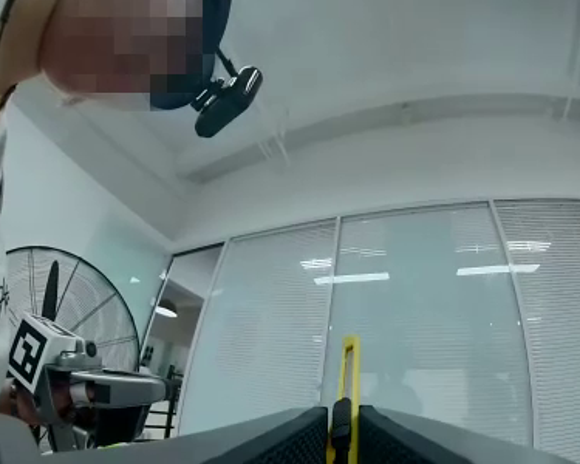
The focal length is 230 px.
3D dist pixel 534,322 to pixel 331,136: 2.45 metres.
depth reading for pixel 385,84: 1.85 metres.
range pixel 385,84 to pixel 348,274: 1.68 metres.
